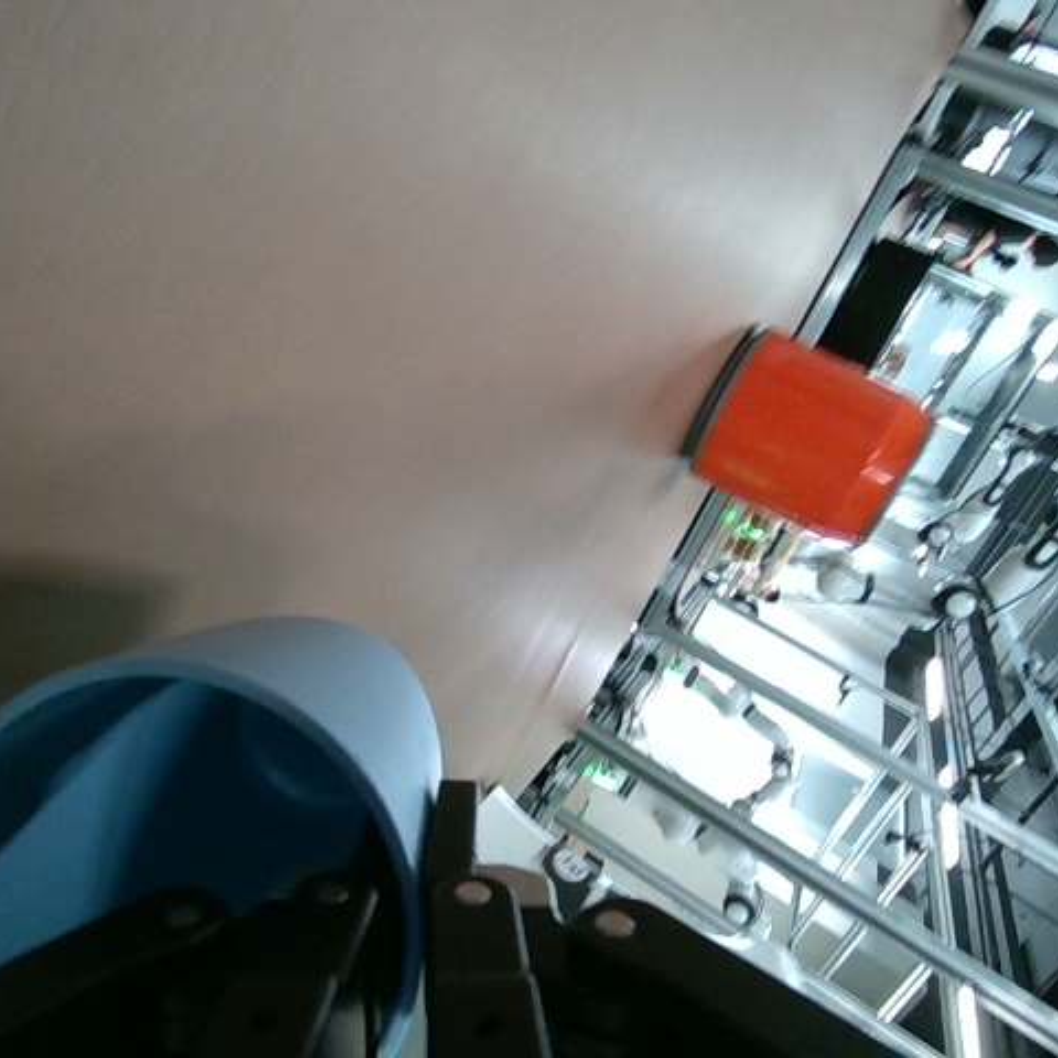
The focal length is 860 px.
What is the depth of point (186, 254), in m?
0.169
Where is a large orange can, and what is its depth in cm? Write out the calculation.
Pixel: (807, 439)
Edges: (722, 394), (897, 481)
Size in pixels = √((897 − 722)² + (481 − 394)²) = 195 px
Actual size ≈ 18.9 cm
Depth = focal length × actual size / size in pixels = 860 × 18.9 / 195 = 83.4 cm
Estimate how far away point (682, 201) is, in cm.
44.8
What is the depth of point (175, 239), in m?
0.165
